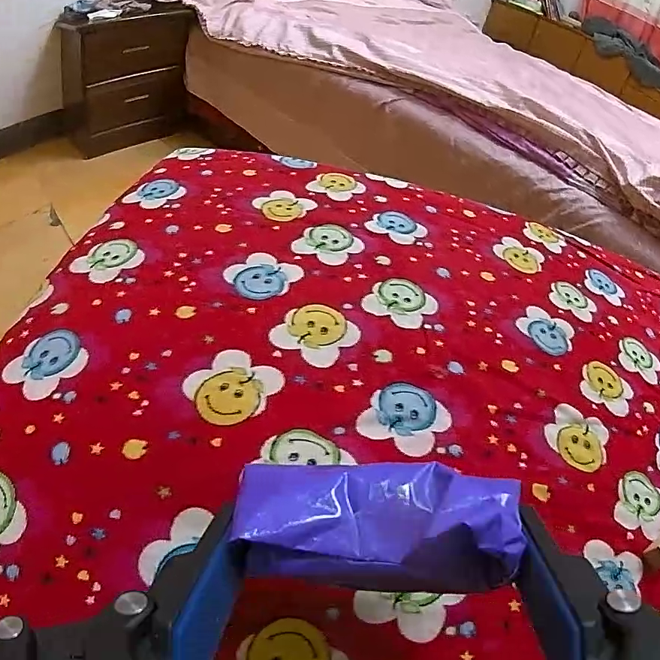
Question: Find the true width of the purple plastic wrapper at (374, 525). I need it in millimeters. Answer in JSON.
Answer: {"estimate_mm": 31}

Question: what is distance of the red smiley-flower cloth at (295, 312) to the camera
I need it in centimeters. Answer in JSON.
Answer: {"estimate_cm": 21.6}

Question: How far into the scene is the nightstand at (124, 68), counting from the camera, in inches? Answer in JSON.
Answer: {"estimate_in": 42.3}

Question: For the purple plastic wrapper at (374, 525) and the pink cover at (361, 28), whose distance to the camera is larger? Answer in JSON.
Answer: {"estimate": "pink cover"}

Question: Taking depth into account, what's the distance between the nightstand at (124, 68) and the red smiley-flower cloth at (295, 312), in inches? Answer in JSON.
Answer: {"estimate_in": 62.1}

